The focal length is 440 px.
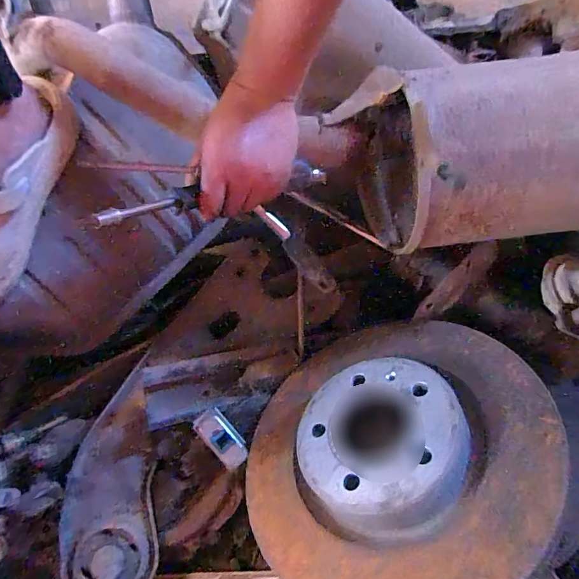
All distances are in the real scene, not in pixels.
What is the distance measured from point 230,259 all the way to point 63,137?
0.771ft

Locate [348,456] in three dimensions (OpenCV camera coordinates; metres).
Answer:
(0.054, 0.153, 0.397)

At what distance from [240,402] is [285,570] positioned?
19.2 cm

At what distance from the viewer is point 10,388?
1.848 ft

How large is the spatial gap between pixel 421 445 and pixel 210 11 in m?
0.546

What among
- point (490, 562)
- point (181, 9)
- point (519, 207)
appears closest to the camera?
point (490, 562)

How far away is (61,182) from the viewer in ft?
1.600

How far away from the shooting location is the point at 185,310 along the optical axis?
1.930ft

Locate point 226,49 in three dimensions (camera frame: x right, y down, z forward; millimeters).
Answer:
(-77, -290, 545)

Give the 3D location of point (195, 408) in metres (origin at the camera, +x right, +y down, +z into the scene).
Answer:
(-0.113, 0.142, 0.519)

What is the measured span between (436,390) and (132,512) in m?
0.379

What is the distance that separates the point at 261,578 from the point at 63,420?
1.073ft

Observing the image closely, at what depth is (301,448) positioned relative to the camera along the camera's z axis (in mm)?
427

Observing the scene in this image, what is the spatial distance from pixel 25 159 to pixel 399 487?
46.2 centimetres

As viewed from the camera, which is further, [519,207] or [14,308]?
[14,308]

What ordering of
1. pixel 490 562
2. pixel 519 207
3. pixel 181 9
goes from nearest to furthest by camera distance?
pixel 490 562 < pixel 519 207 < pixel 181 9

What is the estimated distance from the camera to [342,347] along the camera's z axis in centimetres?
54.4

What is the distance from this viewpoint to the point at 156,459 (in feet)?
1.757

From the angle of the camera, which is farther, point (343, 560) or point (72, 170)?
point (72, 170)

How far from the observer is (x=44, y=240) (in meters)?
0.489

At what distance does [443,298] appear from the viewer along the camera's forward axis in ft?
1.688

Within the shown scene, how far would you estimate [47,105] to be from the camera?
1.527 ft
